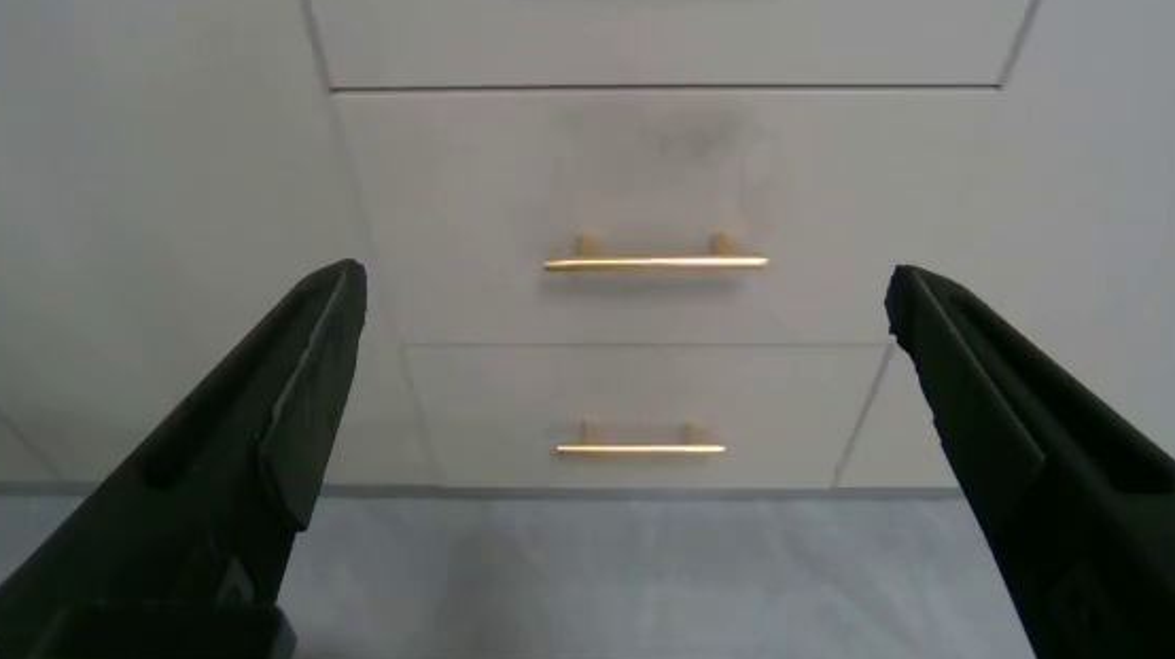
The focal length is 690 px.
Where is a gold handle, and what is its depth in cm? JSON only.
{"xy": [722, 259], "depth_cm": 48.6}
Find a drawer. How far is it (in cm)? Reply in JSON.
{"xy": [463, 3], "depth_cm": 36.9}
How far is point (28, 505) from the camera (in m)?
0.774
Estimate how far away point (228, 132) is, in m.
0.422
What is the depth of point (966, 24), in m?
0.376
